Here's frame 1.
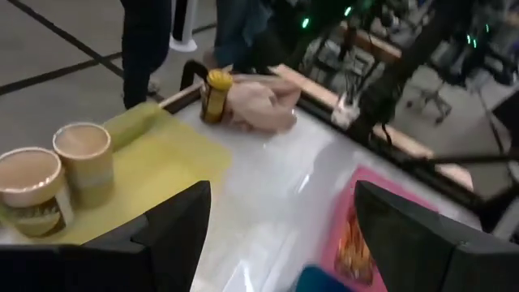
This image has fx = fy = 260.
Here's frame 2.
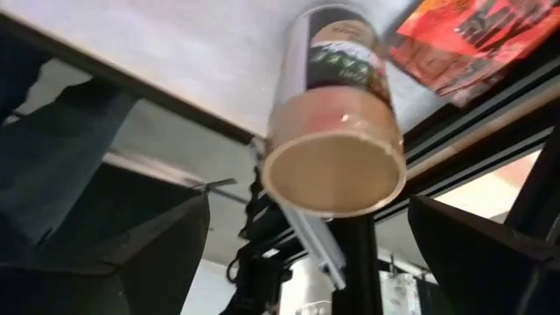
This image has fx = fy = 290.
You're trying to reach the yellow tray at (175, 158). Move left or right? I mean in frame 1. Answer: left
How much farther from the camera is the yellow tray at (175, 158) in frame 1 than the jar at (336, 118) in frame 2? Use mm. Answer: 370
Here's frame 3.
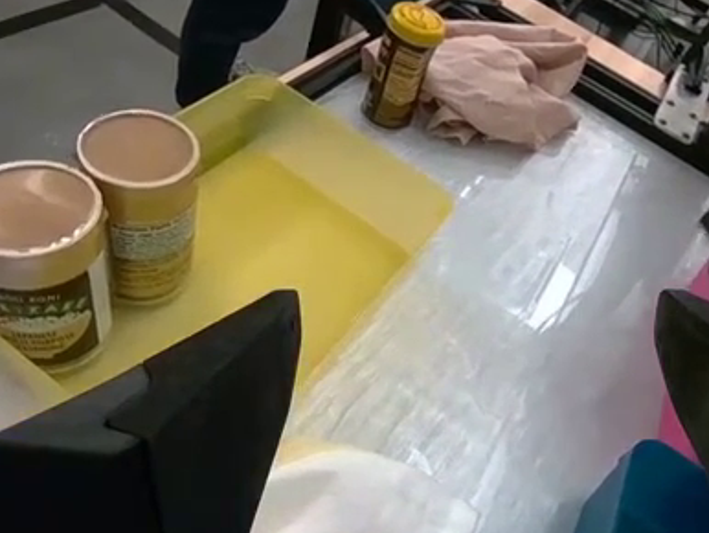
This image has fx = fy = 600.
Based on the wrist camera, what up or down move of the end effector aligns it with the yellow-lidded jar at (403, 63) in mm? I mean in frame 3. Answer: up by 5
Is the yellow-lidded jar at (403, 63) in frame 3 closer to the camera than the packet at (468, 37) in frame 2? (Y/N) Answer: N
